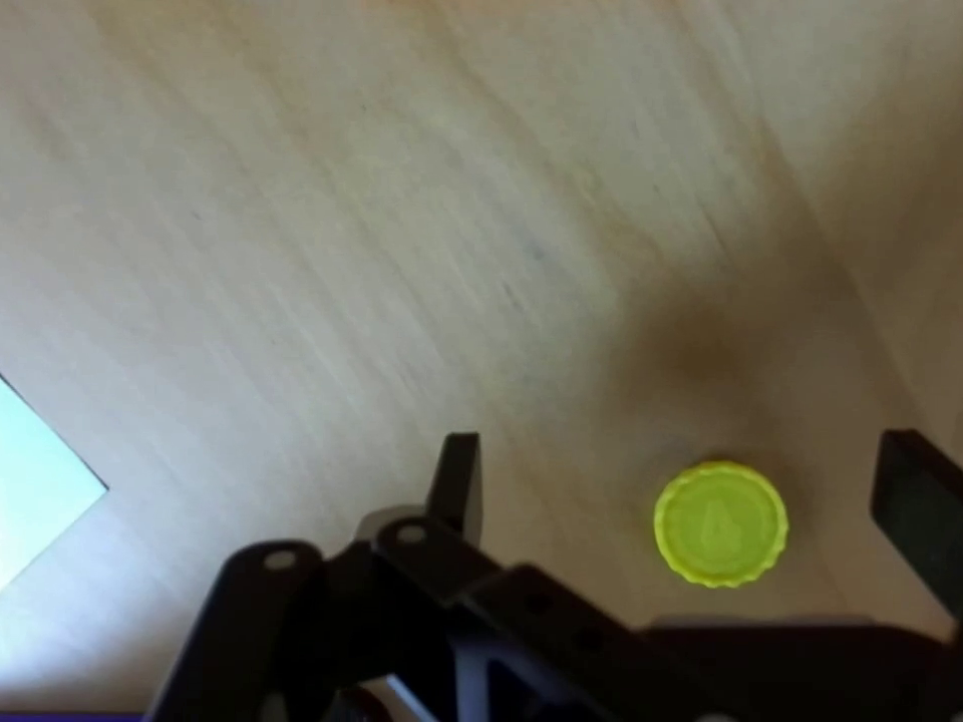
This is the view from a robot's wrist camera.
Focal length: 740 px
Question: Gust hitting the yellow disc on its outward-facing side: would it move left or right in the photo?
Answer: left

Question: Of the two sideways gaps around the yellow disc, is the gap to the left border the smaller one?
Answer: no

